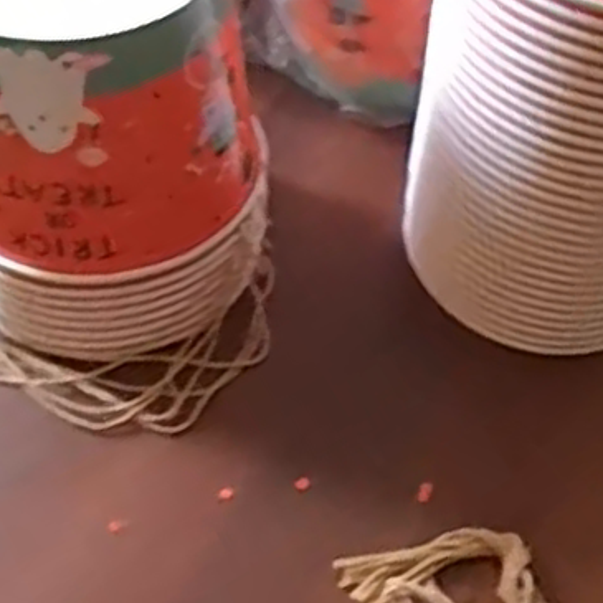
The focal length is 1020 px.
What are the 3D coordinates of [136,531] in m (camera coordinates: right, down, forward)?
(-0.072, 0.102, 0.498)

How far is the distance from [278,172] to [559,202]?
17.8 centimetres

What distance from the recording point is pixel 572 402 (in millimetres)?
538

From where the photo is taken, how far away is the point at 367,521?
498 millimetres

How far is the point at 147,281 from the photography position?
0.523 m

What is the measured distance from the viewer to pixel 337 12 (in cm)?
61.4

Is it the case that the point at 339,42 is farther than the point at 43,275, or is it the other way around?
the point at 339,42

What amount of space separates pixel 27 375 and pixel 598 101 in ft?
1.031

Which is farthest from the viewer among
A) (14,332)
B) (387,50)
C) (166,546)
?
(387,50)

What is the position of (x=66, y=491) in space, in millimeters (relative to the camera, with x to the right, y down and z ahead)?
(-106, 85, 509)

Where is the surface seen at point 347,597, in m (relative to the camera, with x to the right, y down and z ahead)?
(0.022, 0.129, 0.477)

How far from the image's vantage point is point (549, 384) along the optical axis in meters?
0.544

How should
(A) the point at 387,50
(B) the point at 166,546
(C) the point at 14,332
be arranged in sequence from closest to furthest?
(B) the point at 166,546 → (C) the point at 14,332 → (A) the point at 387,50

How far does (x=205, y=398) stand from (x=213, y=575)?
9.1 centimetres

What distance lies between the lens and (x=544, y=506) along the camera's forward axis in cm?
50.1

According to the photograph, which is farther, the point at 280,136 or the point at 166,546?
the point at 280,136

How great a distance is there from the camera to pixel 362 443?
0.524 m

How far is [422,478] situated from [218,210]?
16.4 centimetres

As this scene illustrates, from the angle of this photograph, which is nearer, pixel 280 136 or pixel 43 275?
pixel 43 275

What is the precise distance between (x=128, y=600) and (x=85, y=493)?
0.182 feet

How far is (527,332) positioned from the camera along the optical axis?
0.555m

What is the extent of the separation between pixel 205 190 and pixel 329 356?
0.380 feet

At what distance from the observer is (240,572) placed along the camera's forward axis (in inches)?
19.13
